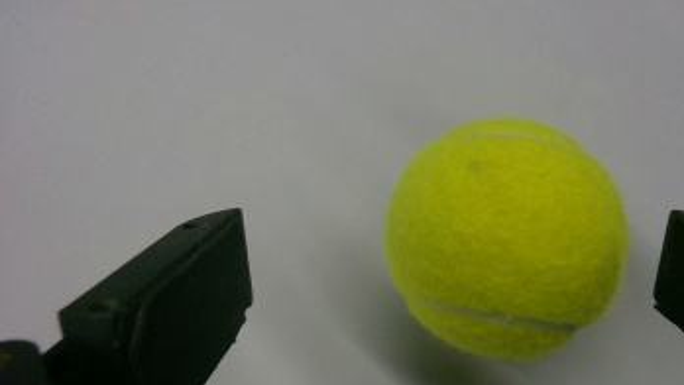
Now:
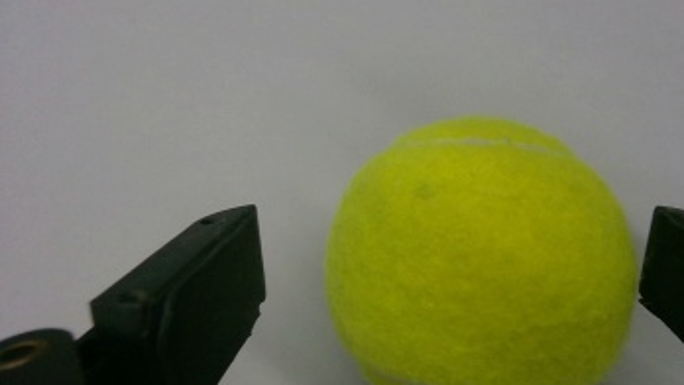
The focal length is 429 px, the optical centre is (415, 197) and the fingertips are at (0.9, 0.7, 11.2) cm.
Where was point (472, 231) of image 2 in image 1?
[511, 195]
